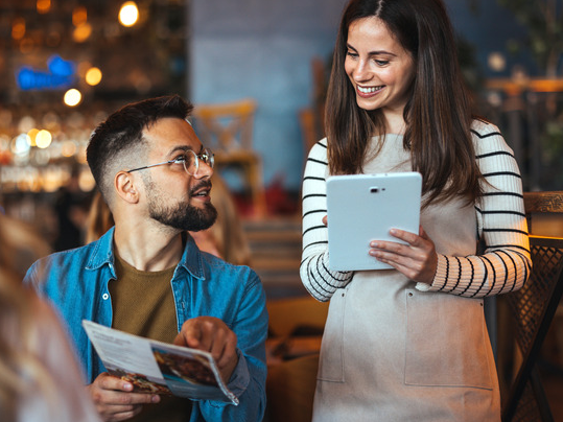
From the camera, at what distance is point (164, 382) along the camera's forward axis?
1.55 metres

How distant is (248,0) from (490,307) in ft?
24.6

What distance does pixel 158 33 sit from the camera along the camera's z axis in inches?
408

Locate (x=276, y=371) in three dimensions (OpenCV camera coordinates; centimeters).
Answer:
(-2, 56, 255)

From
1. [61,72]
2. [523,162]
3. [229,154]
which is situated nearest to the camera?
[523,162]

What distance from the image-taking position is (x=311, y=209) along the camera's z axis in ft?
6.35

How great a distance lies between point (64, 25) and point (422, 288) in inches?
479

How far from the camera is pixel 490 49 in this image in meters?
9.03

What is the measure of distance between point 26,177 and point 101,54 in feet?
8.33

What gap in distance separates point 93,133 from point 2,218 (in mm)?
1250

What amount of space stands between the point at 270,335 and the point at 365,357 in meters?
1.87

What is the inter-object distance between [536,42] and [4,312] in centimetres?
783

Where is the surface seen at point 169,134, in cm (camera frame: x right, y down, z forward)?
(-34, -23, 221)

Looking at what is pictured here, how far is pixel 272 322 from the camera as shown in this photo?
3764 mm

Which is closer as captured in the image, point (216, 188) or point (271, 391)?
point (271, 391)

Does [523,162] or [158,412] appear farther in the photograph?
[523,162]

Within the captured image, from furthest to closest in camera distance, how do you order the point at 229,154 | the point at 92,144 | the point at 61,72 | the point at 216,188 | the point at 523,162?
the point at 61,72
the point at 229,154
the point at 523,162
the point at 216,188
the point at 92,144

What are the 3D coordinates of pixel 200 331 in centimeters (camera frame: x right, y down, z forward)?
(-17, 26, 155)

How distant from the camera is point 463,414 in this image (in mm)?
1756

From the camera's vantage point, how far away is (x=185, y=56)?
35.0 feet

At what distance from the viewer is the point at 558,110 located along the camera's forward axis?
751 cm

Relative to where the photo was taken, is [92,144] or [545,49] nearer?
[92,144]

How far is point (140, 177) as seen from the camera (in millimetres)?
2173
